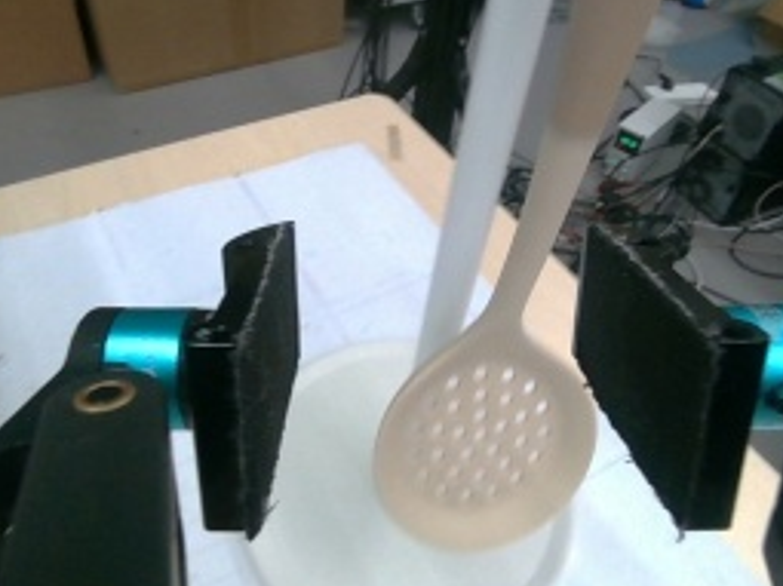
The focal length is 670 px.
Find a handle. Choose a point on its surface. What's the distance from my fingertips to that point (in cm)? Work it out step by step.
Where the fingertips would meet: at (423, 289), depth: about 11.2 cm
Handle: at (477, 167), depth: about 23.3 cm
Forward = object depth - fingertip depth = 23.3 - 11.2 = 12.1 cm
Right of the fingertips: about 2.8 cm
Down from the fingertips: about -3.6 cm
Straight-line distance = sqrt(forward^2 + right^2 + down^2) = sqrt(12.1^2 + 2.8^2 + (-3.6)^2) = 12.9 cm
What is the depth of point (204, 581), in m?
0.371
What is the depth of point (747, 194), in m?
1.533
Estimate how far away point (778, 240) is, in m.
1.582
